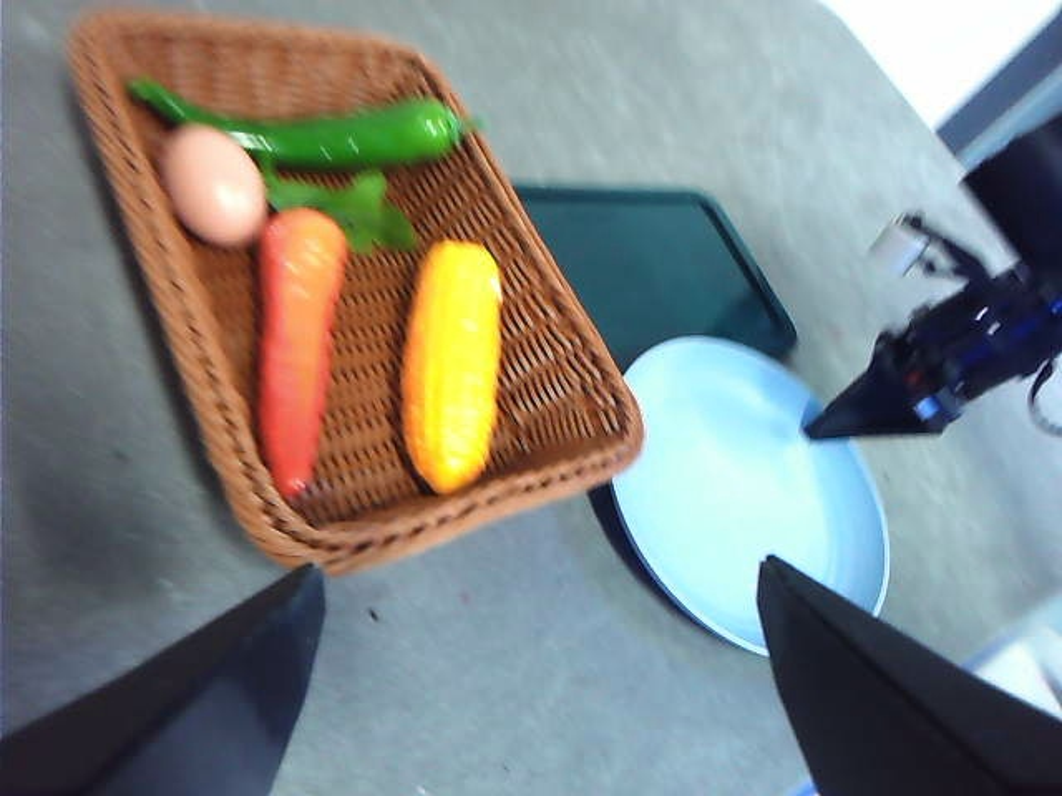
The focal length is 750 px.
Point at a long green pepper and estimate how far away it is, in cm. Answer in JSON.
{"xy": [316, 135], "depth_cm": 40.2}
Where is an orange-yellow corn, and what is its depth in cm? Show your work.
Location: (450, 365)
Endpoints: (403, 363), (500, 371)
Apparent size = sqrt((500 - 403)^2 + (371 - 363)^2) = 97 px
True size ≈ 4.7 cm
Depth = focal length * true size / apparent size = 750 * 4.7 / 97 = 36.3 cm
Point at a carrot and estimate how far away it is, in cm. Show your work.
Location: (296, 355)
Endpoints: (259, 353), (332, 354)
Apparent size = sqrt((332 - 259)^2 + (354 - 353)^2) = 73 px
True size ≈ 3.1 cm
Depth = focal length * true size / apparent size = 750 * 3.1 / 73 = 31.8 cm
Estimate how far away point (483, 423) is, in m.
0.348
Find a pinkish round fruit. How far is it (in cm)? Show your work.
Location: (213, 181)
Endpoints: (187, 126), (242, 245)
Apparent size = sqrt((242 - 187)^2 + (245 - 126)^2) = 131 px
True size ≈ 5.9 cm
Depth = focal length * true size / apparent size = 750 * 5.9 / 131 = 33.8 cm
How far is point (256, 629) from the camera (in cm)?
9.8
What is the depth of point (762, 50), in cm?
86.8
